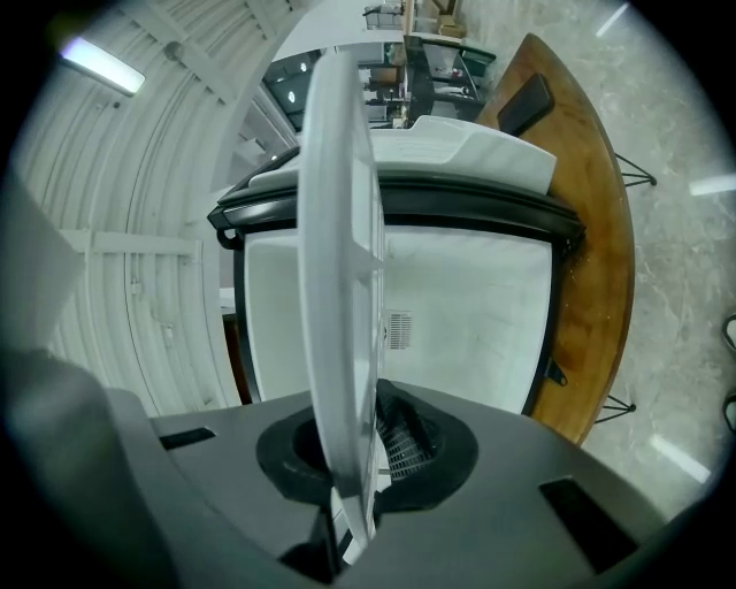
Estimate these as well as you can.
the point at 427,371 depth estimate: 0.393 m
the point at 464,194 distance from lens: 0.130 m
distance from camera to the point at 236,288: 0.208 m
